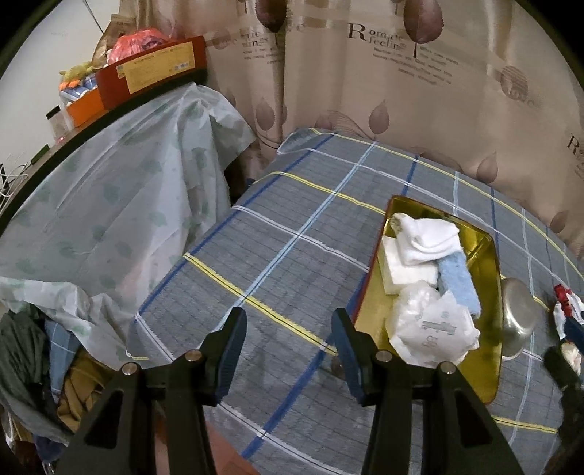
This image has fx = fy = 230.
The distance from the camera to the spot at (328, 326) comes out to 8.8 inches.
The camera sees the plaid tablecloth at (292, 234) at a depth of 11.9 inches.
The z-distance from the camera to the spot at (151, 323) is 9.0 inches.
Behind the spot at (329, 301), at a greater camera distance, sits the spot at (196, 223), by 19.8 inches.
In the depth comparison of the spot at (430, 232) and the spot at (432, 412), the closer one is the spot at (432, 412).
